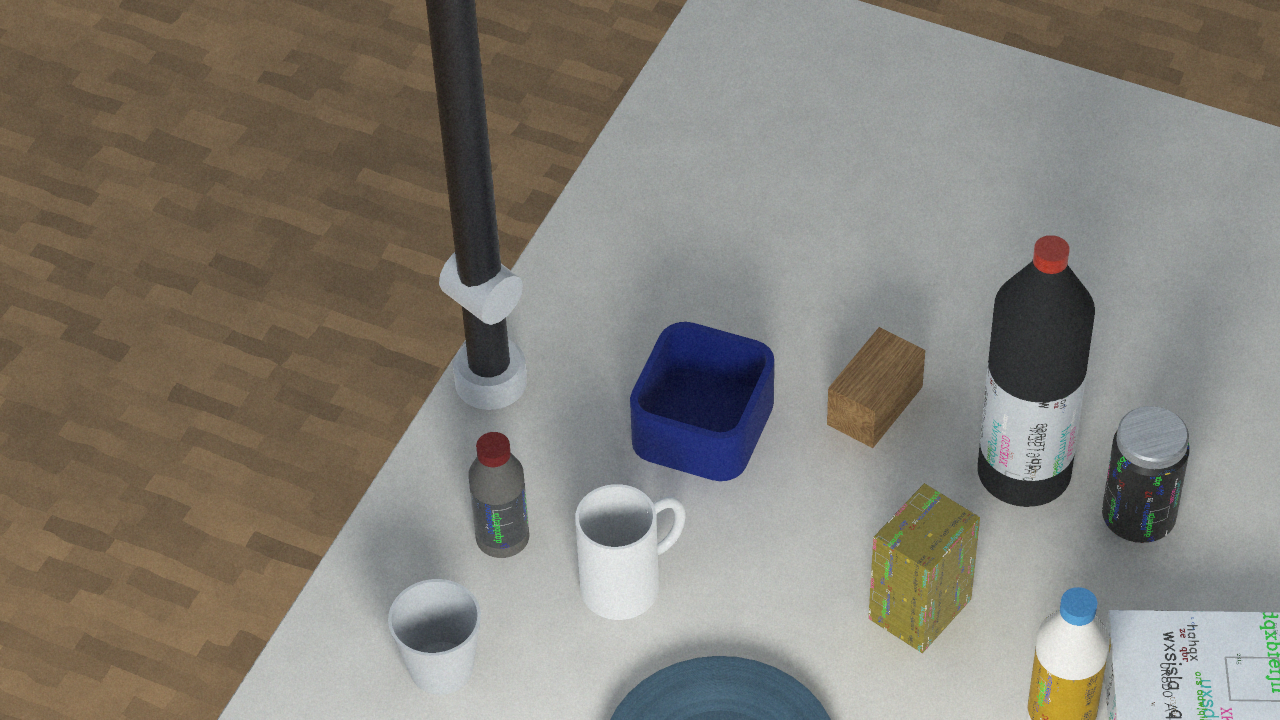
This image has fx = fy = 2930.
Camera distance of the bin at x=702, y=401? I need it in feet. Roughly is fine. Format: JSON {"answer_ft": 9}
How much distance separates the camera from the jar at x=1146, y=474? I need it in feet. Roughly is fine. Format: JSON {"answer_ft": 9}
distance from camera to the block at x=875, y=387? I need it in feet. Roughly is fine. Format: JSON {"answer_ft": 9}
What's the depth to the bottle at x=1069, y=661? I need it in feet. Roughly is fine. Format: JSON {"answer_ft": 8}
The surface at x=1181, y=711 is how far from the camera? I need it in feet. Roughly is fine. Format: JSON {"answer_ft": 8}
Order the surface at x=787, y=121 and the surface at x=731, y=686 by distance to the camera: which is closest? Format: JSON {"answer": "surface at x=731, y=686"}
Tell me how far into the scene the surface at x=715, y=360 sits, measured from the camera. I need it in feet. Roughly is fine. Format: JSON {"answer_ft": 9}
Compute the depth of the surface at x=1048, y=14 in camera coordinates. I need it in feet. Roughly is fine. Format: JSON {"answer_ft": 13}
